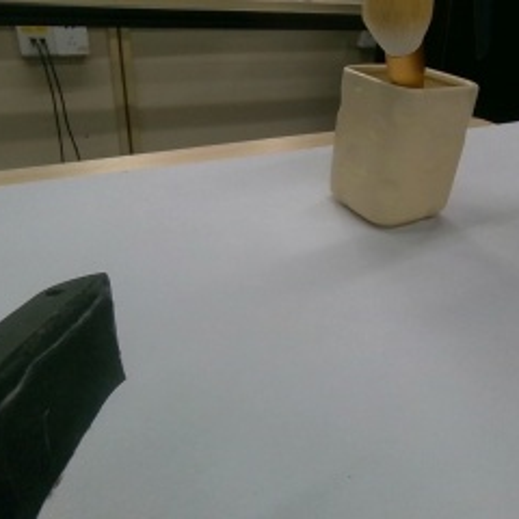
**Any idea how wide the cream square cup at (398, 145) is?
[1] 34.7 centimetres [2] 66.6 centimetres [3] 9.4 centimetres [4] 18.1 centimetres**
[3]

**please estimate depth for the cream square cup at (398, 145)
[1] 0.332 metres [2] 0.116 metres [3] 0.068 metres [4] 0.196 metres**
[1]

